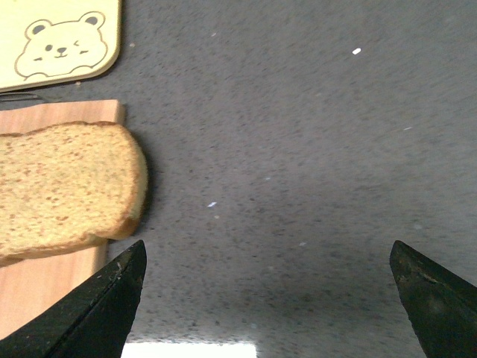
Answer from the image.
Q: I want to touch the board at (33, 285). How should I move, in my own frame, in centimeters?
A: 15.9 cm left; 10.4 cm down; 7.3 cm forward
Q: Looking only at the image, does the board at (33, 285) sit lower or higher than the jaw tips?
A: lower
